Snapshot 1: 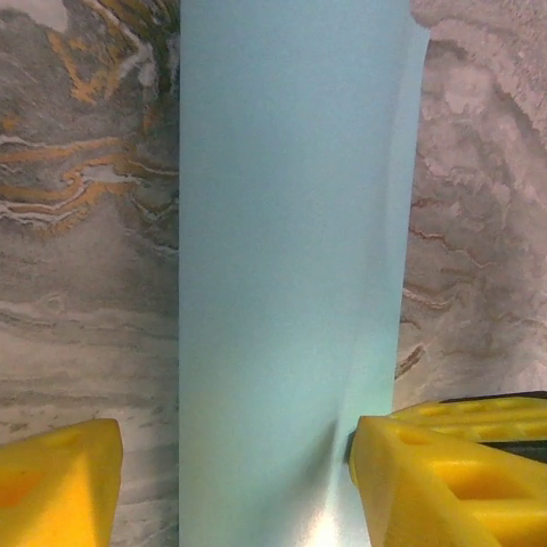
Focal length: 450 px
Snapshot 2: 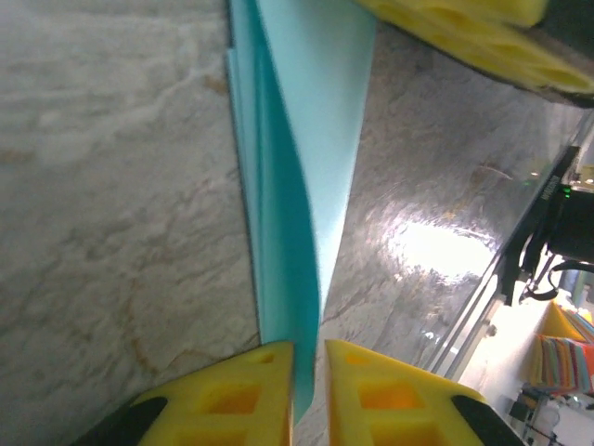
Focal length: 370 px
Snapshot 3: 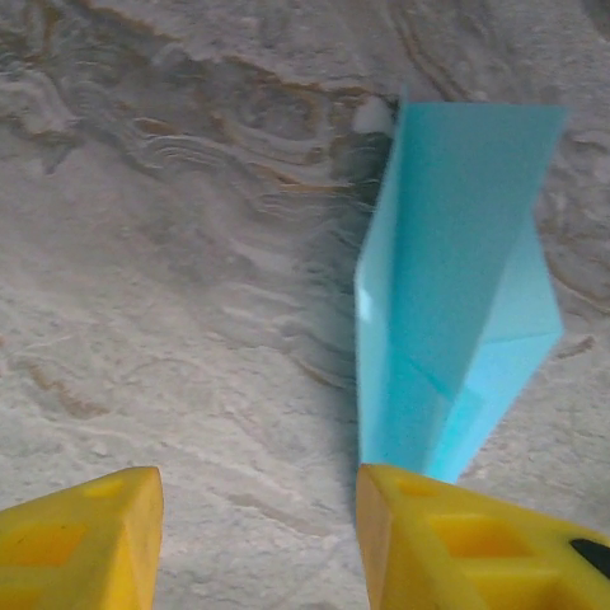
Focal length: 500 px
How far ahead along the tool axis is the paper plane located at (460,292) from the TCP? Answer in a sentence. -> Ignoring sideways offset, the paper plane located at (460,292) is ahead of the fingertips along the gripper's axis by 9.1 centimeters.
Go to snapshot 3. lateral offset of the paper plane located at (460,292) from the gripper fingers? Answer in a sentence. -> Measured sideways from the fingers, the position of the paper plane located at (460,292) is 7.1 centimeters to the right.
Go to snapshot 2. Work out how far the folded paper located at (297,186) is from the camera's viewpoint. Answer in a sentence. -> The z-distance from the camera to the folded paper located at (297,186) is 7.7 centimeters.
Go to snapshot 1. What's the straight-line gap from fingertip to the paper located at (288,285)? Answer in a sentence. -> The straight-line distance between the gripper tips and the paper located at (288,285) is 3.6 centimeters.
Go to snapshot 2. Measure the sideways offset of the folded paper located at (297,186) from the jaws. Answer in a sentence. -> To line the gripper up with the folded paper located at (297,186), it needs to move 0.2 centimeters to the left.
